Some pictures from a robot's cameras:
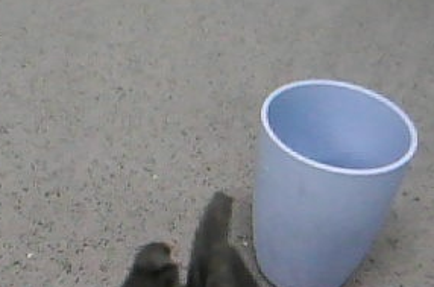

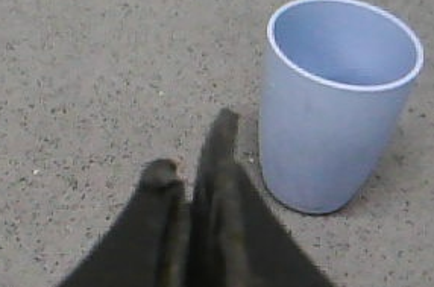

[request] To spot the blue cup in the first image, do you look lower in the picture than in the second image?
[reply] yes
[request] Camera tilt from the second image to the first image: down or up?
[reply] up
